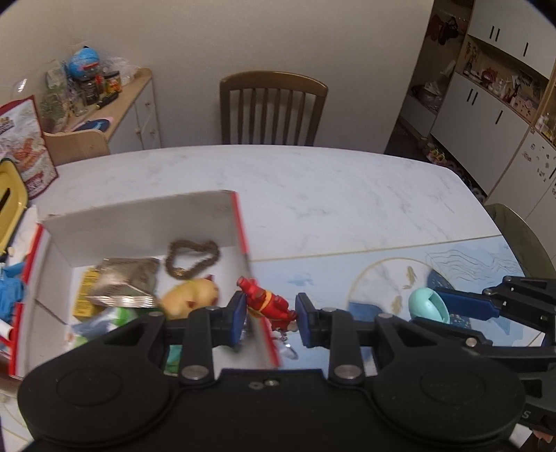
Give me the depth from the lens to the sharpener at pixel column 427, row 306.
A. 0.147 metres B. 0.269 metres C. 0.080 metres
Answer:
A
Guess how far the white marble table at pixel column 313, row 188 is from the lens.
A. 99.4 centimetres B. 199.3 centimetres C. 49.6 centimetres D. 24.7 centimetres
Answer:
C
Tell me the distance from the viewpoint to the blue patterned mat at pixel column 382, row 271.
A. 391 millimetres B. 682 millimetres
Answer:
A
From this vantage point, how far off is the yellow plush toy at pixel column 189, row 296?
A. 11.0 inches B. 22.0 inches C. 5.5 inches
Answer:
A
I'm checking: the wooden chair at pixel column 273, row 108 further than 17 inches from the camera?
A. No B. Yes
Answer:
B
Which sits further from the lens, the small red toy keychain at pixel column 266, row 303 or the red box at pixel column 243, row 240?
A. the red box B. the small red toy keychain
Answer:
A
